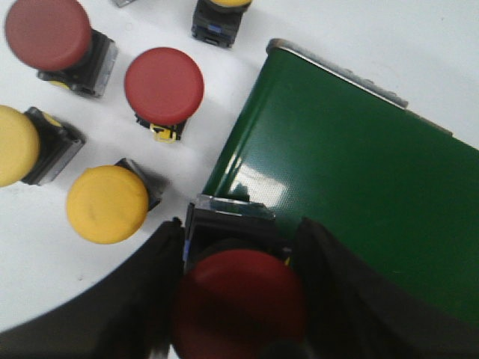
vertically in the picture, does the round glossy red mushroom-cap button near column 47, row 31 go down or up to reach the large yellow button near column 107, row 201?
Down.
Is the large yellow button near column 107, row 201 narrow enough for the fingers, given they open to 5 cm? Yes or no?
Yes.
